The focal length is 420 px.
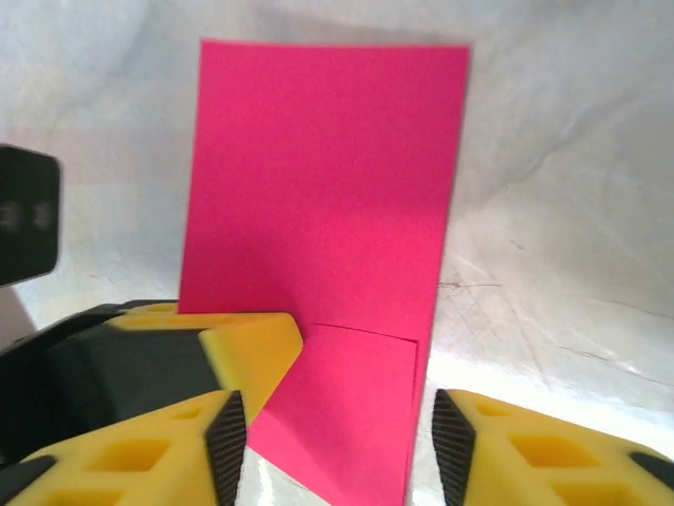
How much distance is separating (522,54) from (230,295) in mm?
132

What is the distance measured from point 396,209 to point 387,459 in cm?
10.2

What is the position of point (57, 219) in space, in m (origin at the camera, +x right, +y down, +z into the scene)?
(-0.104, -0.013, 0.155)

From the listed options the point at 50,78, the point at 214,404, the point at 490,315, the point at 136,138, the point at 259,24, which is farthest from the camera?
the point at 50,78

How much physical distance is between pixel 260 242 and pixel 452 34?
0.099 meters

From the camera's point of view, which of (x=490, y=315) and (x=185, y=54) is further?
(x=185, y=54)

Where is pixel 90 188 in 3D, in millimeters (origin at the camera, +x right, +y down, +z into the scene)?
(-170, -47, 288)

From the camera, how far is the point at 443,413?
0.276ft

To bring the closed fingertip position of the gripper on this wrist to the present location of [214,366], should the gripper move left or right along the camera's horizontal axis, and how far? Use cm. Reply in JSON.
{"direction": "left", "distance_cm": 3.8}

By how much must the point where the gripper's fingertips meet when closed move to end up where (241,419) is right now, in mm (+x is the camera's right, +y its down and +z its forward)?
(-22, 1, -1)

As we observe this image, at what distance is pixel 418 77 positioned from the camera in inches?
5.10

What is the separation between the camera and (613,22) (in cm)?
9.8

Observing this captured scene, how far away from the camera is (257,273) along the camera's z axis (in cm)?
16.9

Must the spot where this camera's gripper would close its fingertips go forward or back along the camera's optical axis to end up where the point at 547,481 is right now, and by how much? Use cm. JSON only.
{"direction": "back", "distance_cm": 3.7}

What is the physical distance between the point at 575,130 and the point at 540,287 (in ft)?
0.145

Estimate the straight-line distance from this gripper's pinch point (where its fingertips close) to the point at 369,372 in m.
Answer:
0.070

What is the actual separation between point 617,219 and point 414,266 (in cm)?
6.0

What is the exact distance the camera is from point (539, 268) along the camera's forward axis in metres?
0.119

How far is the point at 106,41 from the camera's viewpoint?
237mm

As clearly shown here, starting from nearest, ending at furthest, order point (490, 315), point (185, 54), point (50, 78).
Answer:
point (490, 315) → point (185, 54) → point (50, 78)

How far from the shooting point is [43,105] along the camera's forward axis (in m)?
0.308

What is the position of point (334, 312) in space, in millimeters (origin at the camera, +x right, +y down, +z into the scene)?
(1, 22, 160)

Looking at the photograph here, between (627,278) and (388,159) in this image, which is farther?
(388,159)

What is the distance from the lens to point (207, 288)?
172mm

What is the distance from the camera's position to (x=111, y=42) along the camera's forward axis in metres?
0.234

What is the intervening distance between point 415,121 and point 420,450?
0.398 ft

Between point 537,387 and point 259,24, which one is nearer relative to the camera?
point 537,387
